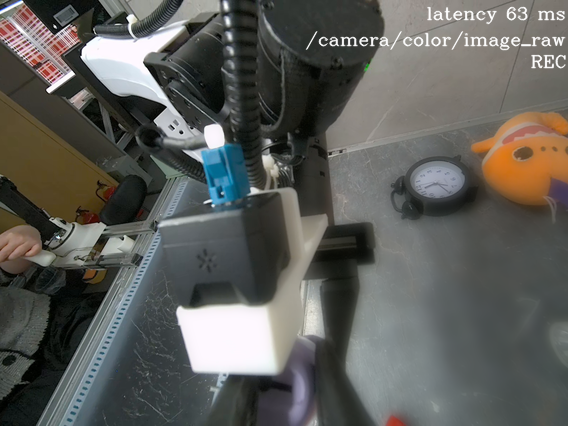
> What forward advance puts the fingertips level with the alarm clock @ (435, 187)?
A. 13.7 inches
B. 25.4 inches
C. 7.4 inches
A. 13.7 inches
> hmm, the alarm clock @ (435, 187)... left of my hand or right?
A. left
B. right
B. right
